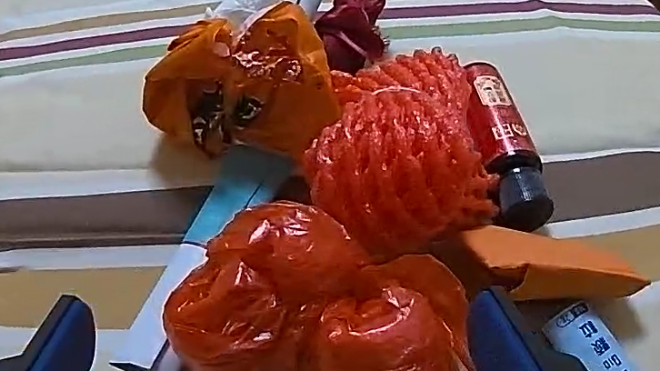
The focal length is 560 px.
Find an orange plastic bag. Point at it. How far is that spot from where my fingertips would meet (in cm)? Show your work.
Where the fingertips would meet: at (278, 301), depth ≈ 13.1 cm
Orange plastic bag: at (218, 89), depth ≈ 19.8 cm
Ahead = object depth − fingertip depth = 19.8 − 13.1 = 6.7 cm
Right of the fingertips ≈ -2.2 cm
Down from the fingertips ≈ -5.9 cm
Distance = √(ahead² + right² + down²) = √(6.7² + (-2.2)² + (-5.9)²) = 9.2 cm
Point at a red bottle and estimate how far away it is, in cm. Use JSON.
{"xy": [506, 146], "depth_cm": 18.3}
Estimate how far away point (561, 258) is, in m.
0.144
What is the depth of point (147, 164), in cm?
21.7
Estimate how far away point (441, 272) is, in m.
0.128
